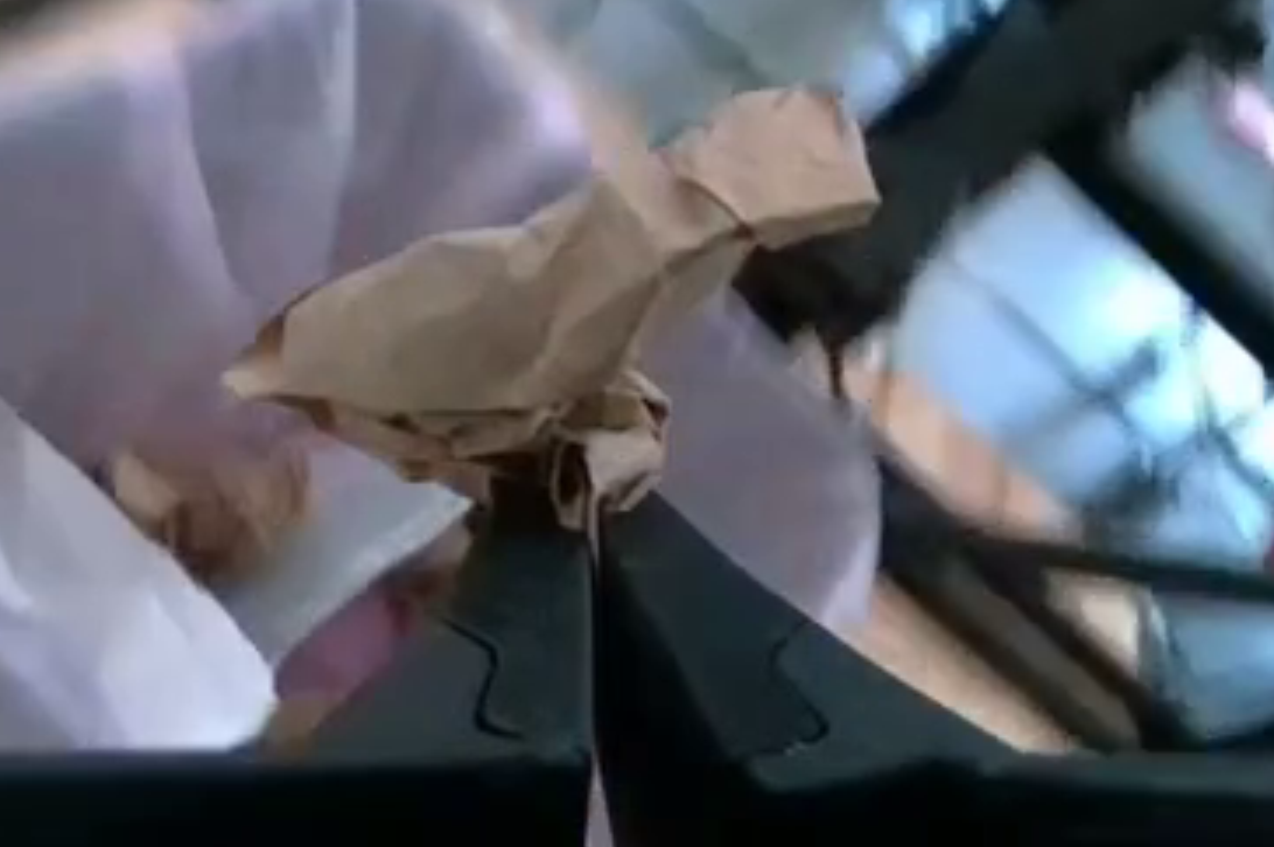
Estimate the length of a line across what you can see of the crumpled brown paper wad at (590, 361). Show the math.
Real size ≈ 2.6 cm
Edges: (525, 223), (649, 486)
Size in pixels = √((649 - 525)² + (486 - 223)²) = 291 px
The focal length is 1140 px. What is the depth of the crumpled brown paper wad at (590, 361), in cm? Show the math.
Distance = focal length × real size / size in pixels = 1140 × 2.6 / 291 = 10.2 cm
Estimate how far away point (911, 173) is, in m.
0.527
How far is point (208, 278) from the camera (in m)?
0.266
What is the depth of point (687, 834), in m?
0.069
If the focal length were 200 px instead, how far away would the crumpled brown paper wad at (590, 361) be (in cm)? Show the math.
Distance = focal length × real size / size in pixels = 200 × 2.6 / 291 = 1.8 cm
